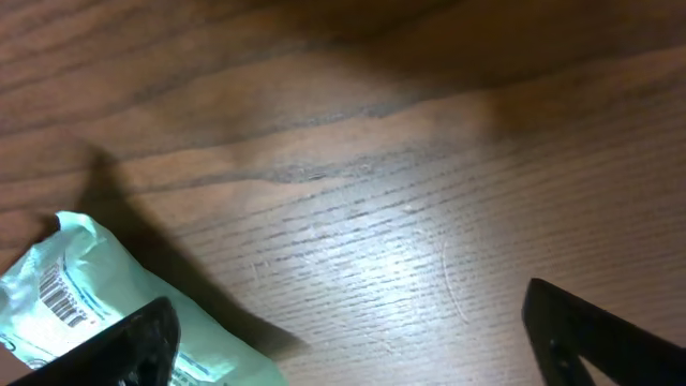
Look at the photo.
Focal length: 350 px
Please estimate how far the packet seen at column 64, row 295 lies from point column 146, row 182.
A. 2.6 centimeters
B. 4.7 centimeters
B
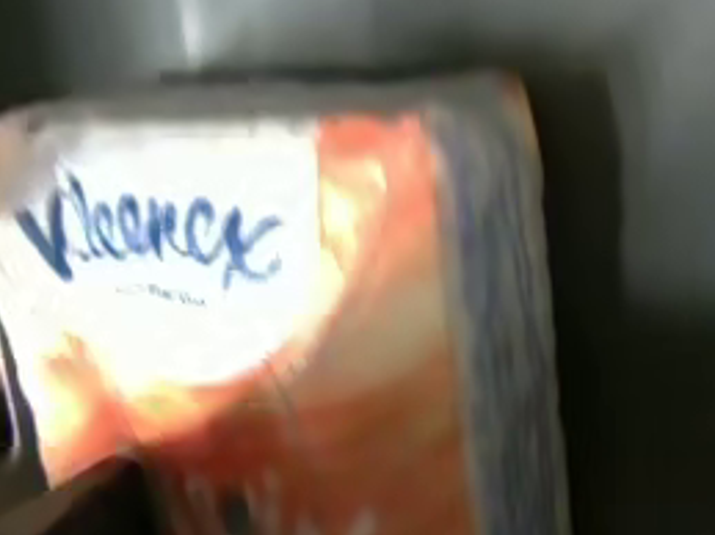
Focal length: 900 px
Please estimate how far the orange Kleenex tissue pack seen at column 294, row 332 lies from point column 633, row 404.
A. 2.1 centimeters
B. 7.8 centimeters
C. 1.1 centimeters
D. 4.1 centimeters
D
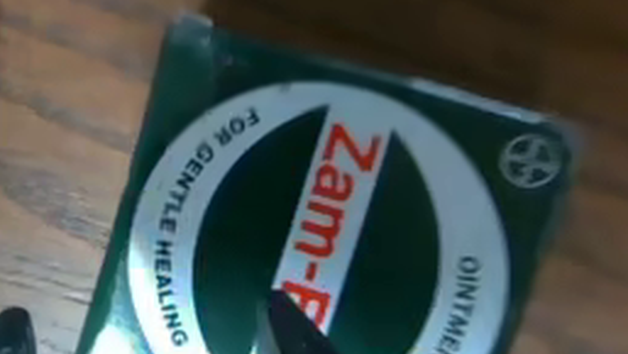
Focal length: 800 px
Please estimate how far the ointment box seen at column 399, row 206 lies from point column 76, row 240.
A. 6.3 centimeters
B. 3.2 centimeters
A
